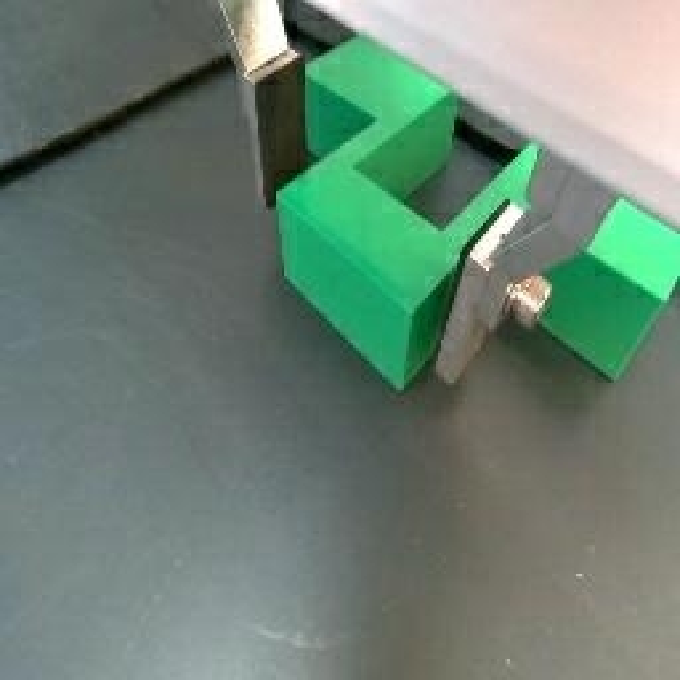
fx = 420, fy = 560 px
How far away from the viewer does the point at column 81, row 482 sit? The camera is 126 mm from the point at column 81, row 482.
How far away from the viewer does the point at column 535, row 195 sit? The camera is 92 mm from the point at column 535, row 195.
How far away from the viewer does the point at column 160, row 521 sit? The camera is 120 mm from the point at column 160, row 521.
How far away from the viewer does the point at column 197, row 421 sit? The camera is 137 mm from the point at column 197, row 421.
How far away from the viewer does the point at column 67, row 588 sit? The camera is 111 mm from the point at column 67, row 588.
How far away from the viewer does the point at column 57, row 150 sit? The camera is 216 mm from the point at column 57, row 150.
